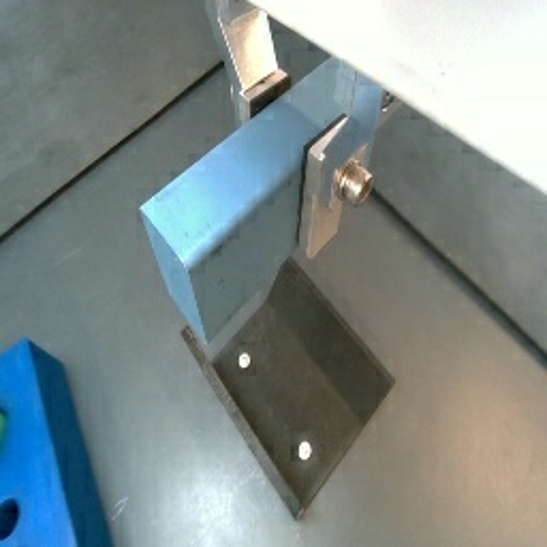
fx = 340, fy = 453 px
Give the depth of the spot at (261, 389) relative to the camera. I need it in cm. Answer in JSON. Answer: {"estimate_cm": 28.6}
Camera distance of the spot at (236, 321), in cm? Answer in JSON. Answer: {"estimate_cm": 31.9}
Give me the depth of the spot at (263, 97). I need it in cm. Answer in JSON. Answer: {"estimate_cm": 13.4}
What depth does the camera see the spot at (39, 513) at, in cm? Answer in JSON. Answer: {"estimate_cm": 22.2}
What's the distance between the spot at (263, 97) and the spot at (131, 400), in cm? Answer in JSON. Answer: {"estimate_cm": 24.5}
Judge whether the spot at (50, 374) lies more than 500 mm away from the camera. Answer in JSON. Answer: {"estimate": false}
